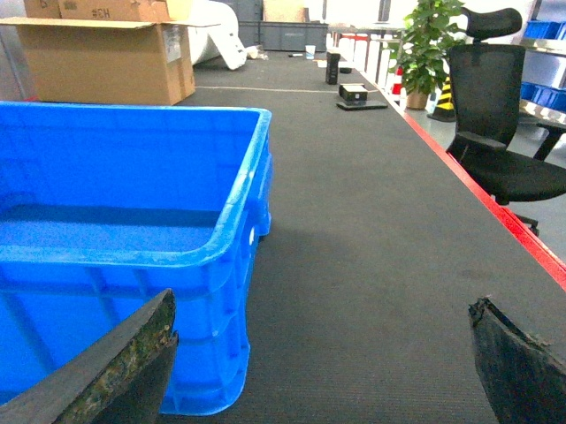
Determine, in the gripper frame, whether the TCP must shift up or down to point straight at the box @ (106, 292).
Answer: down
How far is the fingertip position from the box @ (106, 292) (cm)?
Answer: 16.6 centimeters
